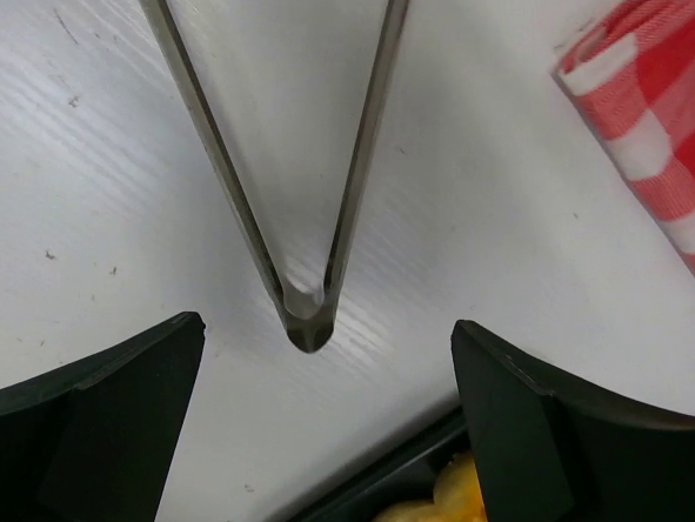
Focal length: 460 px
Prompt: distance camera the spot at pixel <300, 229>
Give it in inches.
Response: 7.9 in

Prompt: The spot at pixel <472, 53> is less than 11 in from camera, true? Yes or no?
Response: Yes

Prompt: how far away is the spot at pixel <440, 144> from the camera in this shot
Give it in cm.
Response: 18.9 cm

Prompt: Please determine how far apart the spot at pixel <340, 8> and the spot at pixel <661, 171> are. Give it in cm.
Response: 14.4 cm

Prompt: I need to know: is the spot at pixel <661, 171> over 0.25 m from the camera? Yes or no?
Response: No

